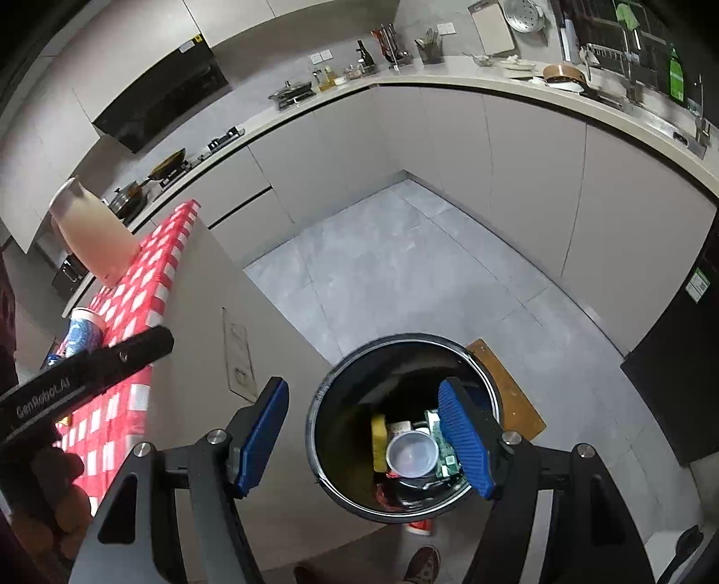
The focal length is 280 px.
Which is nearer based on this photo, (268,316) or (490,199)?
(268,316)

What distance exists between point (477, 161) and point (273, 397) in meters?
1.287

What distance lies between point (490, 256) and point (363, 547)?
137.9 centimetres

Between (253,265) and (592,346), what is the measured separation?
2.066 meters

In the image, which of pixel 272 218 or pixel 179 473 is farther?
pixel 272 218

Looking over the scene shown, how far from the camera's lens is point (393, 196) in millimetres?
1811

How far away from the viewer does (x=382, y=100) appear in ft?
4.398

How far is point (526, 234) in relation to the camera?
3.359 ft

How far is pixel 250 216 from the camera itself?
165.1 centimetres

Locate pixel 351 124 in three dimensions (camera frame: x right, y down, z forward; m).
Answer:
(-0.066, -1.175, 1.461)

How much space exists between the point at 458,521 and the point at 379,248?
136.9 cm

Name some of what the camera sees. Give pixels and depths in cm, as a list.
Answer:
- brown board (510,391): 48.9 cm

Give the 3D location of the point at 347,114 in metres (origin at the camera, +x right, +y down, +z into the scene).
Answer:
(-0.090, -1.215, 1.401)

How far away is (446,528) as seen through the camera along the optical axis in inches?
26.23

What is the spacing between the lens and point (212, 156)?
1.282 meters

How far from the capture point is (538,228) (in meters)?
0.926

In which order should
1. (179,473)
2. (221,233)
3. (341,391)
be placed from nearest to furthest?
(179,473) → (341,391) → (221,233)

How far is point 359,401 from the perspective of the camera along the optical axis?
0.424m
